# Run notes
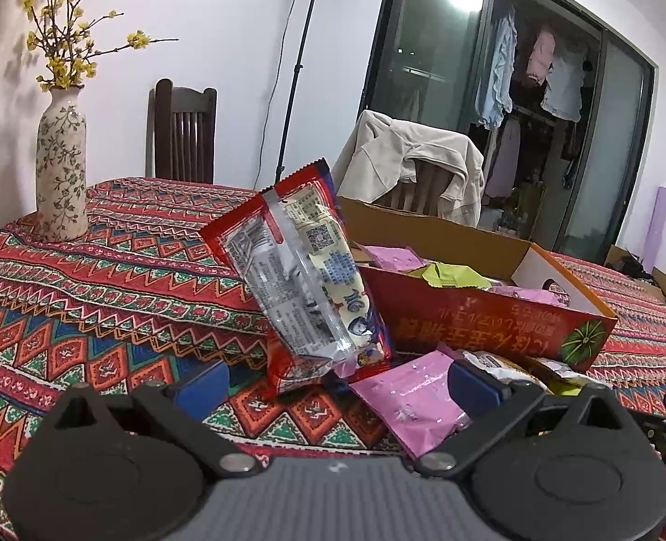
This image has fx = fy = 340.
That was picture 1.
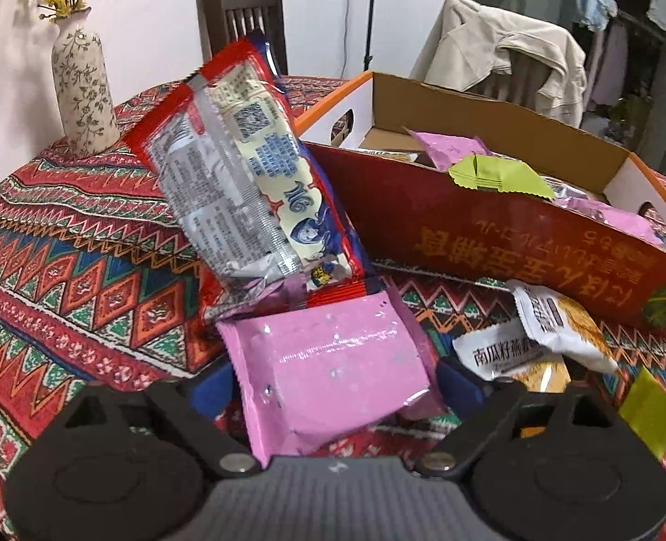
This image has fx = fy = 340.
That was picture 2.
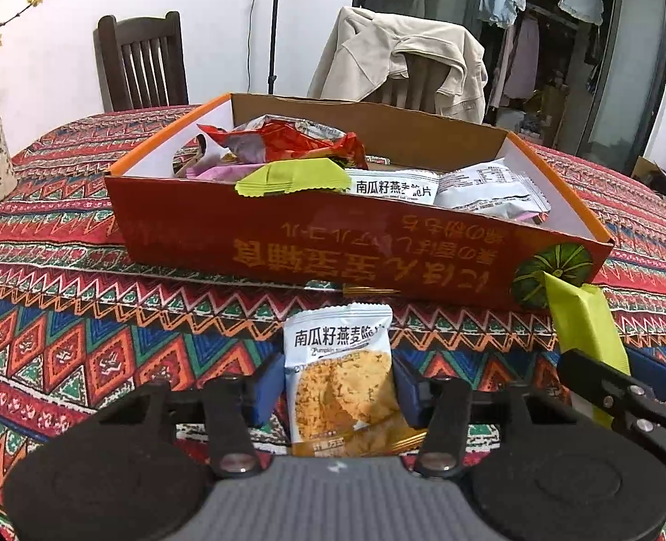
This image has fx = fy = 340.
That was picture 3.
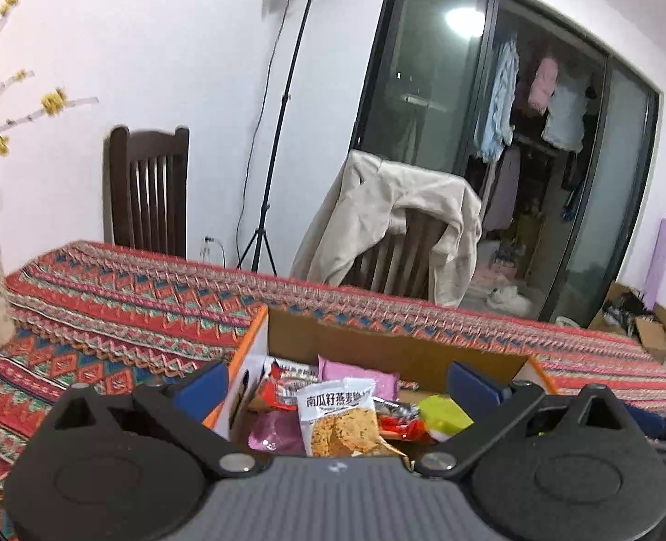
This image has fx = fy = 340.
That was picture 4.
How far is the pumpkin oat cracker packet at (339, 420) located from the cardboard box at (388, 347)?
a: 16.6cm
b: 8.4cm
a
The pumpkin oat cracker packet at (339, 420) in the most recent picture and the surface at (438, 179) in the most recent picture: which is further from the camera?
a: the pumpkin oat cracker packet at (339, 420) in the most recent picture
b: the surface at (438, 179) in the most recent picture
b
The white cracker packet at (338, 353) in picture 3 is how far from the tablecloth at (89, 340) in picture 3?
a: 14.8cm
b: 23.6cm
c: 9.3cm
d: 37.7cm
a
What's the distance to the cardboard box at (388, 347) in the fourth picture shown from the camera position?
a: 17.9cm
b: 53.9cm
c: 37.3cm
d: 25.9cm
c
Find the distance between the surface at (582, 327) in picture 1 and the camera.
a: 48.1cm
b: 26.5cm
b
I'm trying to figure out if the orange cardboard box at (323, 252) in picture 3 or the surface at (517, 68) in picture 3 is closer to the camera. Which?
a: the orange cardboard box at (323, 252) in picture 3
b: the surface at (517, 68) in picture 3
a
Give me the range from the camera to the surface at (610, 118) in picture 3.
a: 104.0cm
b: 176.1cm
b
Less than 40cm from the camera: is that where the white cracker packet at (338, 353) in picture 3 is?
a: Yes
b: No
a
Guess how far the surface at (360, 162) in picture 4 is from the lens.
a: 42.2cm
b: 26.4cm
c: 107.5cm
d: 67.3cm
c
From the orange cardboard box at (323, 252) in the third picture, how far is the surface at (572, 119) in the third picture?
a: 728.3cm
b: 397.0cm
b
